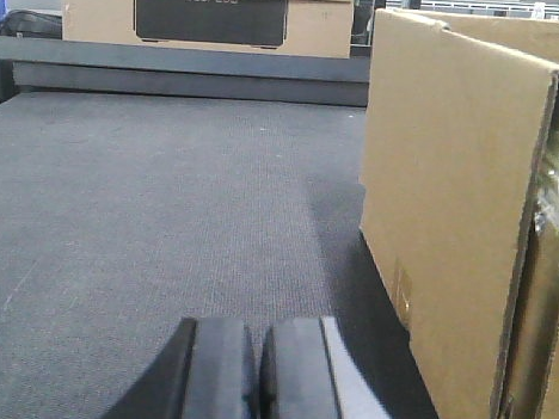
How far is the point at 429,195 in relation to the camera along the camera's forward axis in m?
0.323

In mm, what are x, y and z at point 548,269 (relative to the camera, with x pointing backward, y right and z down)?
(-208, 90, 20)

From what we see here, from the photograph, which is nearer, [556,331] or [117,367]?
[556,331]

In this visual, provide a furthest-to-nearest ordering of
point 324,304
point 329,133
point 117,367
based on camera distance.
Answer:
1. point 329,133
2. point 324,304
3. point 117,367

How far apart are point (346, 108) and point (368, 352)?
2.077ft

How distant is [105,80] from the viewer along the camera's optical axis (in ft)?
3.026

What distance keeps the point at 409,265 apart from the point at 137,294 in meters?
0.185

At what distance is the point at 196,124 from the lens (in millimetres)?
818

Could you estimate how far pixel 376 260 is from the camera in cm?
47.4

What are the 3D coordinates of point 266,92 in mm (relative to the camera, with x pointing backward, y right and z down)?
(-946, -20, -189)

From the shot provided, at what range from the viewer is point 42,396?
0.314 meters

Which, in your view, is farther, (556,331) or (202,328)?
(556,331)

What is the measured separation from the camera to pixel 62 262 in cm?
44.4

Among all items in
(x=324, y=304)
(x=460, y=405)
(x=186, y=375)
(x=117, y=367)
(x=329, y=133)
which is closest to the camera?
(x=186, y=375)

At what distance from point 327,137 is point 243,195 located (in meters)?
0.240

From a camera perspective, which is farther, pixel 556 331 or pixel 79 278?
pixel 79 278

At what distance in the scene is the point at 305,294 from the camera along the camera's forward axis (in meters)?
0.430

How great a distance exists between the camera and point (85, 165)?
25.30 inches

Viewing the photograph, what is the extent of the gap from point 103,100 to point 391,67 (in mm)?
603

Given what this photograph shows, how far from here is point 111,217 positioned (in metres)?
0.522

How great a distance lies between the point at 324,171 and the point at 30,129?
384 mm

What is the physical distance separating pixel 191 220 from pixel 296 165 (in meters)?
0.198

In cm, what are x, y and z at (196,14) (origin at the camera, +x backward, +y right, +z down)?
(-90.8, -12.9, -30.4)
